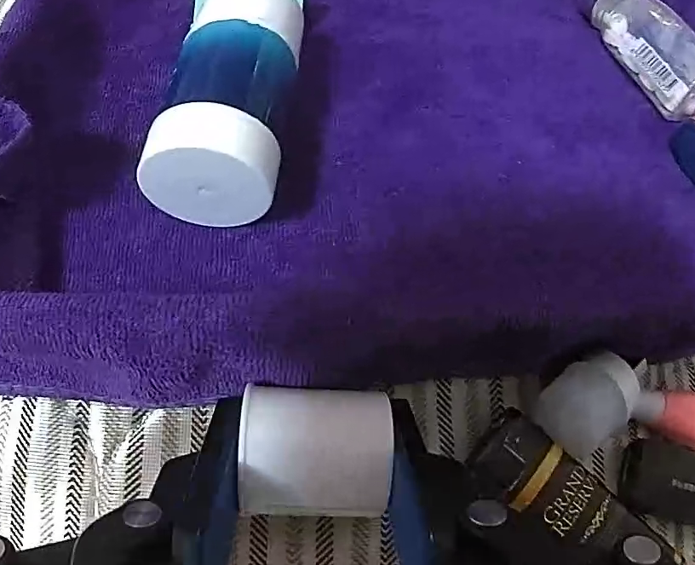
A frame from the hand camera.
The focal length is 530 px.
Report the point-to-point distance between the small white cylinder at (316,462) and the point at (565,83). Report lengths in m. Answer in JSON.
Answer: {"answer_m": 0.181}
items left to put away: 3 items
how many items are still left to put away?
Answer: 3 items
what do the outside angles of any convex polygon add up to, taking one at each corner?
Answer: they always add up to 360 degrees.
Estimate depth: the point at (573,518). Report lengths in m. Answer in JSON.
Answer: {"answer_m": 0.114}
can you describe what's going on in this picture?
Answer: a purple towel is spread over a cream fabric with dark patterned stripes, and a blue bottle with white ends is lying on it. a clear container with a barcode label sits at the upper right, and a few items, including a black one with gold lettering, are gathered at the lower right. a gripper comes in from the bottom edge.
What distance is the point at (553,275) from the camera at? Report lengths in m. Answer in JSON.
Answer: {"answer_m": 0.150}
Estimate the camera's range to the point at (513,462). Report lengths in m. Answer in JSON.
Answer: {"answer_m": 0.119}
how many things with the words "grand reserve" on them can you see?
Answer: just one
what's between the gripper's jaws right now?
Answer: it's got a plain white cylinder between its jaws.
